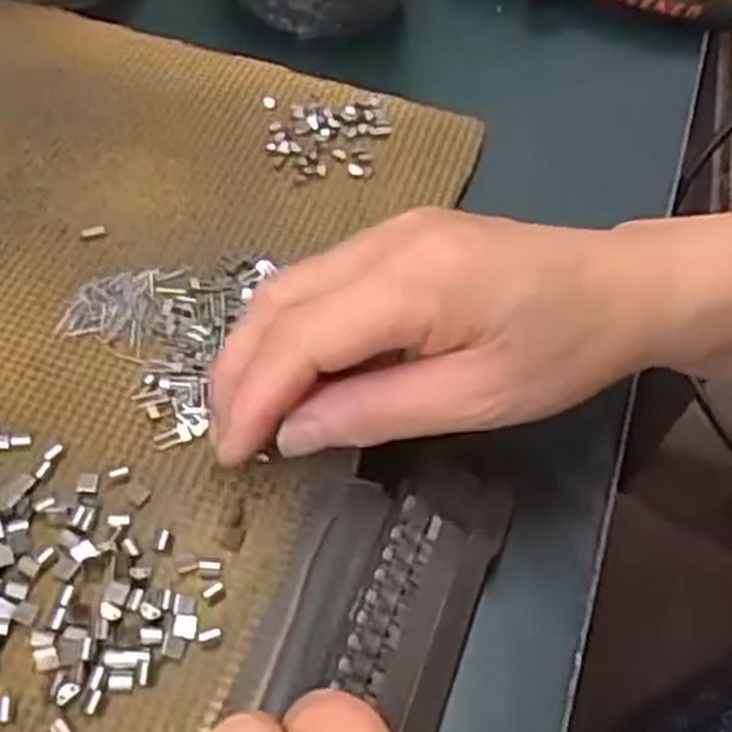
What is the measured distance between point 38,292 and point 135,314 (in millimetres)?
39

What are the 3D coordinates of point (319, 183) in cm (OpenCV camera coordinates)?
(-2.0, -7.8, 38.7)

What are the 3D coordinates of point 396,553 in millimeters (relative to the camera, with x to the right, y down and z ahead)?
(9, 55, 274)

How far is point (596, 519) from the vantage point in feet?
1.031

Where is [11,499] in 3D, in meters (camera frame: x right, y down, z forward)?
(-0.113, 0.043, 0.280)

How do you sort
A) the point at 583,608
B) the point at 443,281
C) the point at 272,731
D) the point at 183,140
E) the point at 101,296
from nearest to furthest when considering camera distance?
the point at 272,731, the point at 443,281, the point at 583,608, the point at 101,296, the point at 183,140

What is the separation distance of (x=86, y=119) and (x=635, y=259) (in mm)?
249

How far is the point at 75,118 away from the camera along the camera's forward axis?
0.396 metres

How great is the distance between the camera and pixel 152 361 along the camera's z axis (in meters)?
0.319

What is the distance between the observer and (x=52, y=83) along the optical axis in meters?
0.407

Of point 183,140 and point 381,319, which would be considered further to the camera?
point 183,140

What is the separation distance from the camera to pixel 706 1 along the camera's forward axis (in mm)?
496

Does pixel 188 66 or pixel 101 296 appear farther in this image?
pixel 188 66

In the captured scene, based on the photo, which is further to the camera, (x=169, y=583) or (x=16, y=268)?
(x=16, y=268)

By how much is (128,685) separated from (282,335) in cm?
10.7

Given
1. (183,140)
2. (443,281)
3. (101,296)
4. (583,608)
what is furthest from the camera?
(183,140)

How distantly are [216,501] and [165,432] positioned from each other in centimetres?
3.1

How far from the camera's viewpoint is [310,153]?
1.302ft

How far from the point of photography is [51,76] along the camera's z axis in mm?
409

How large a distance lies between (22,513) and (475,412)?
14.3 centimetres

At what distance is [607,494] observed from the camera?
317mm

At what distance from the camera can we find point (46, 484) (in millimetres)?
284

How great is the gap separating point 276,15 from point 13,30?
0.431 ft
